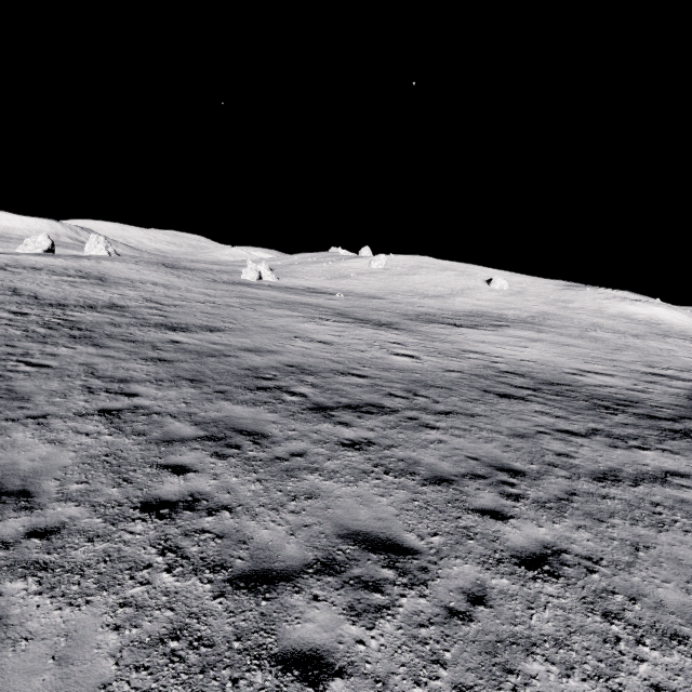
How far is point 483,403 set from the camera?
1237cm

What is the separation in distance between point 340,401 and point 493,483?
4970 millimetres

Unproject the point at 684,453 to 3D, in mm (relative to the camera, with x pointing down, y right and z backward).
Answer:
(3160, 9958, -10164)

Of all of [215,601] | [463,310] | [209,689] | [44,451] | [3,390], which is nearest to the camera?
[209,689]

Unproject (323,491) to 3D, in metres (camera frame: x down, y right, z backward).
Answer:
(2.64, -0.40, -6.29)

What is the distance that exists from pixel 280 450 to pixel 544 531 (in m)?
5.16

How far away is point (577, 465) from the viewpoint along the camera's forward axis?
8.55 m

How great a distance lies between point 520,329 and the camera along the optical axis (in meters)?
35.5

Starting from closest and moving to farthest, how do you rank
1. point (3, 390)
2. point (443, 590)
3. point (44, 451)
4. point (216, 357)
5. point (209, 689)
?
point (209, 689) < point (443, 590) < point (44, 451) < point (3, 390) < point (216, 357)

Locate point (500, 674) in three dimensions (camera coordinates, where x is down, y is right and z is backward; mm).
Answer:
(3444, 1617, -3631)

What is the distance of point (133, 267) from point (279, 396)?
152 ft

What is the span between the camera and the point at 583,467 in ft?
27.8

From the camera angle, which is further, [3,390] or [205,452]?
[3,390]

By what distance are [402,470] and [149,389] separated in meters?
7.38

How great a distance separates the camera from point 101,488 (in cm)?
564

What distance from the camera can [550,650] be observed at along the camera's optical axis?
3.95 m

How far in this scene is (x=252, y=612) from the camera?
3.95 m

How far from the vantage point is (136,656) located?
11.1ft

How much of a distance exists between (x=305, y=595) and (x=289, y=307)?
93.5 ft

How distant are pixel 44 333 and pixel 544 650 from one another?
1821cm

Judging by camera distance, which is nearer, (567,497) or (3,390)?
(567,497)

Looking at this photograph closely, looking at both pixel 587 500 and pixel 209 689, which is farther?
pixel 587 500

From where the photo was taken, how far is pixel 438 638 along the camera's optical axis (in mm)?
3920
